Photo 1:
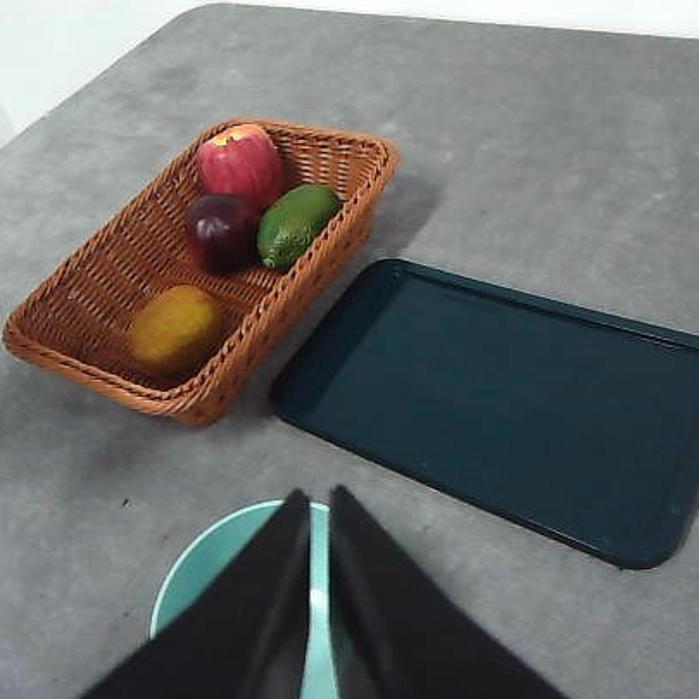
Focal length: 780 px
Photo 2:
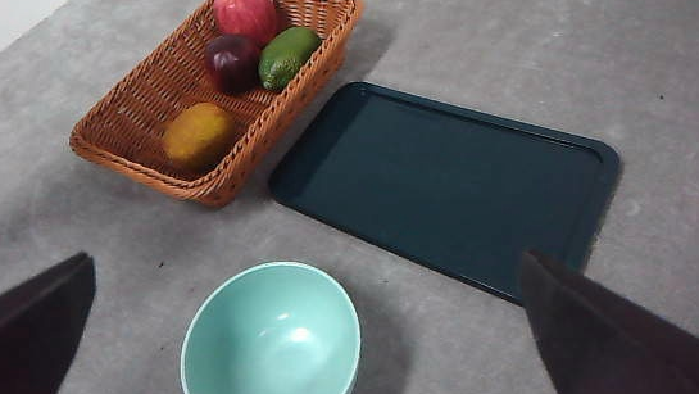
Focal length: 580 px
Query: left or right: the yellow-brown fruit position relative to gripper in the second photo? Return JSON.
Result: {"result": "left"}
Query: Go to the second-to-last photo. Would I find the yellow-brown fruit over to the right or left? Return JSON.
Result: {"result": "left"}
